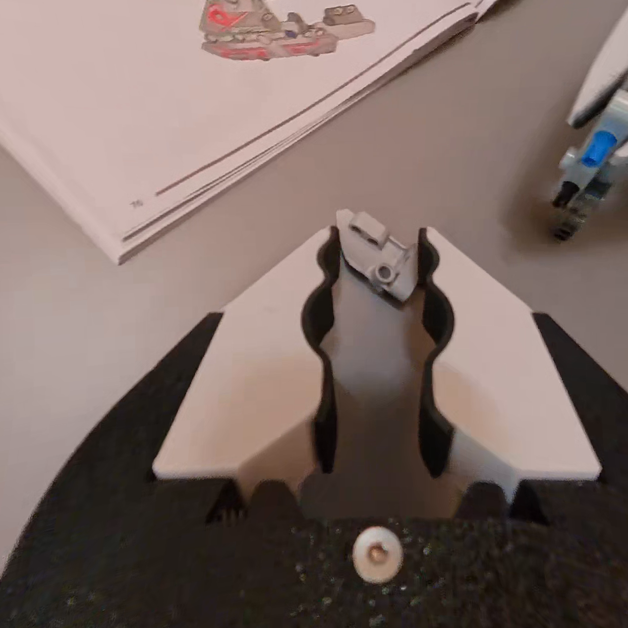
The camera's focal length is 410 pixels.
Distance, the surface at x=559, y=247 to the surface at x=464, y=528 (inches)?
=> ~6.6 inches
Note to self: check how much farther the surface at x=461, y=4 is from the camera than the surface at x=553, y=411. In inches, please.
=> The surface at x=461, y=4 is farther by 3.9 inches.
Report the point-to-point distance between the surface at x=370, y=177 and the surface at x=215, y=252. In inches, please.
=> Roughly 2.7 inches in a straight line.
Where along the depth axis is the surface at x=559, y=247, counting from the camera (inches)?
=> Approximately 6.9 inches.
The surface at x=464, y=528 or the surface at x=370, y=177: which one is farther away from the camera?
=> the surface at x=370, y=177
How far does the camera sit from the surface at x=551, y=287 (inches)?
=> The camera is 6.7 inches from the surface at x=551, y=287.
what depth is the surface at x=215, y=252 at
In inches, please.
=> Looks like 5.8 inches.
